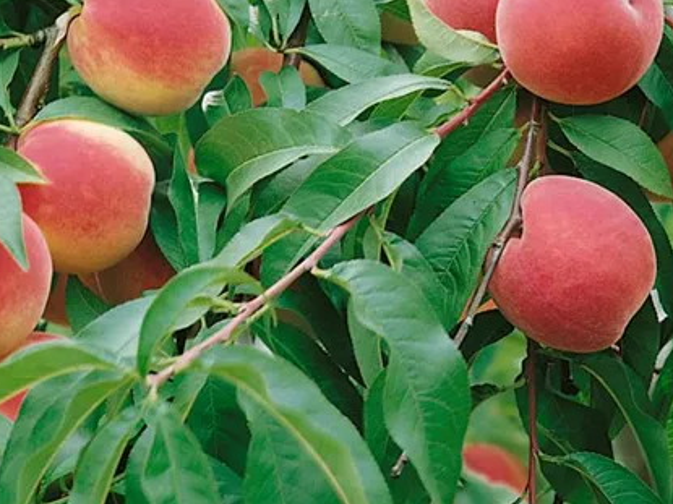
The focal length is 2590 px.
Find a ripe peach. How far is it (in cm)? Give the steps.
Pixel: (574, 266)
Endpoints: (563, 349), (586, 182)
Size in pixels = sqrt((586 - 563)**2 + (349 - 182)**2) = 169 px
Physical size ~ 6.7 cm
Distance = focal length * physical size / size in pixels = 2590 * 6.7 / 169 = 102.7 cm
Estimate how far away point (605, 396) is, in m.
1.133
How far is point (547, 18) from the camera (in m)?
1.040
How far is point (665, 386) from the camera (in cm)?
119.0
